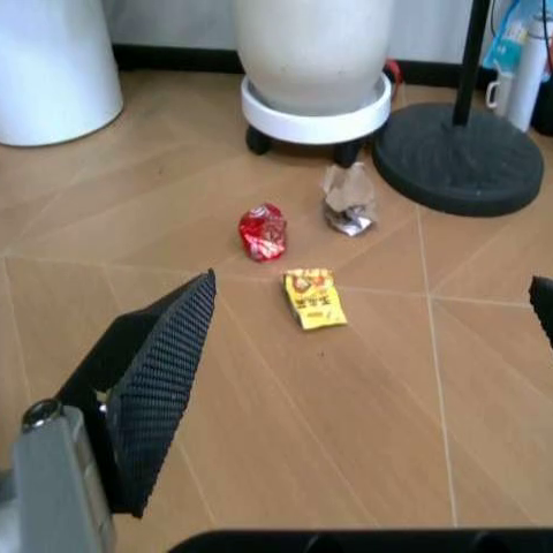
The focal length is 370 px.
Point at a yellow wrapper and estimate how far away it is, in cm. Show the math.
Pixel: (311, 293)
Endpoints: (305, 269), (321, 326)
Apparent span = √((321 − 305)² + (326 − 269)²) = 59 px
True span ≈ 9.8 cm
Distance = focal length × true span ÷ apparent span = 370 × 9.8 ÷ 59 = 61.5 cm
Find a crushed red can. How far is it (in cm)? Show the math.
Pixel: (263, 224)
Endpoints: (244, 244), (286, 222)
Apparent span = √((286 − 244)² + (244 − 222)²) = 47 px
True span ≈ 8.4 cm
Distance = focal length × true span ÷ apparent span = 370 × 8.4 ÷ 47 = 66.1 cm
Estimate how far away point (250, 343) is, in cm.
59.4
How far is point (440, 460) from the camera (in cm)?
48.4
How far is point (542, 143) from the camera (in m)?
1.034
